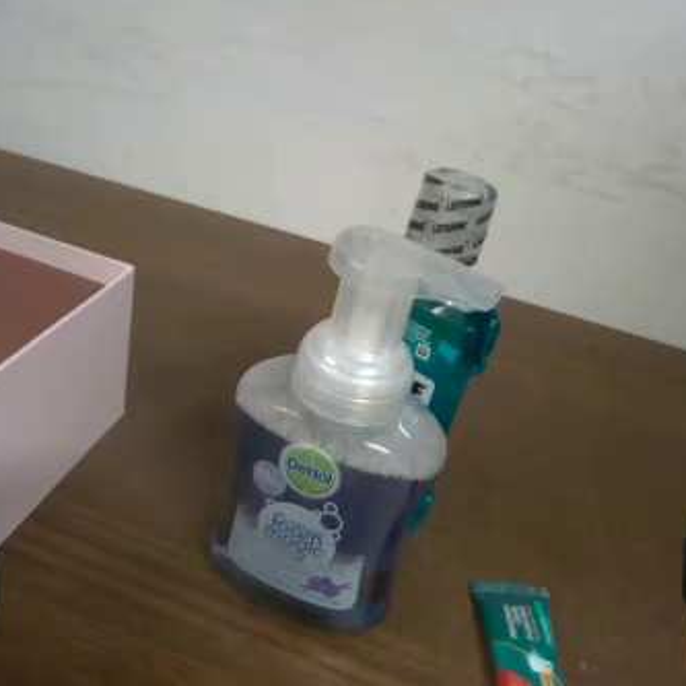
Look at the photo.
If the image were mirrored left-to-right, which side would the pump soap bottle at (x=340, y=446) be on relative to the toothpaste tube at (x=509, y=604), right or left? right
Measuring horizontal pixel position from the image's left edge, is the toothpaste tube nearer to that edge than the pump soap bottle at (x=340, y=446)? no
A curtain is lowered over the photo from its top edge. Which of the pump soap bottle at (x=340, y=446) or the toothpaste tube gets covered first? the pump soap bottle
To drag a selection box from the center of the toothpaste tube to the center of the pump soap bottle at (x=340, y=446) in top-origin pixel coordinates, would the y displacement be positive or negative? negative
